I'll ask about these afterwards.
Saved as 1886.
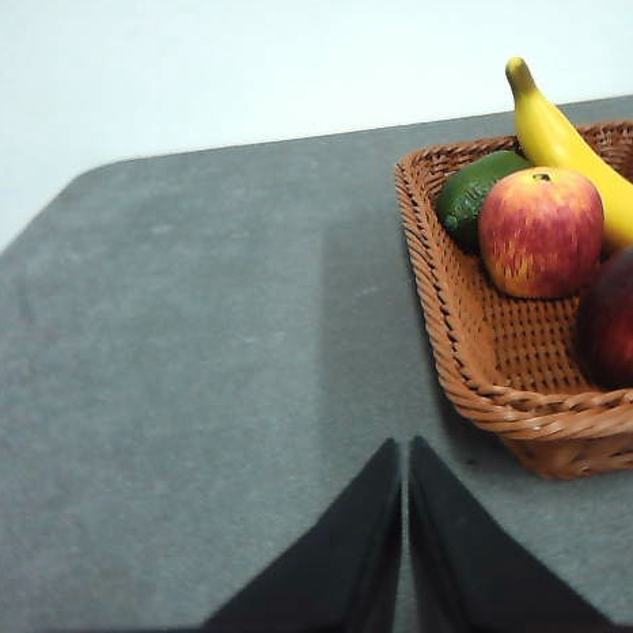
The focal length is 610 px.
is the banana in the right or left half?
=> Right
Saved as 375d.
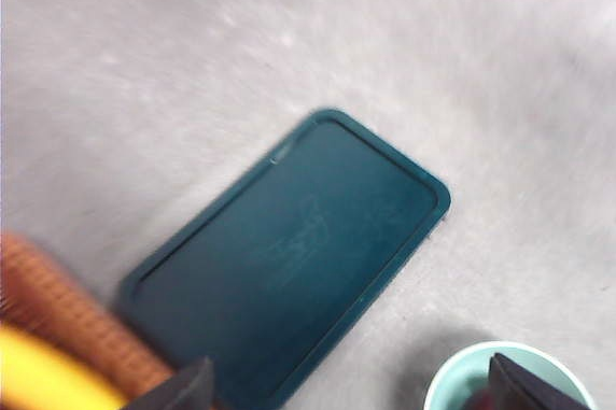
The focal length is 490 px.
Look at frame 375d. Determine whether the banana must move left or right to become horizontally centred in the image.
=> Right
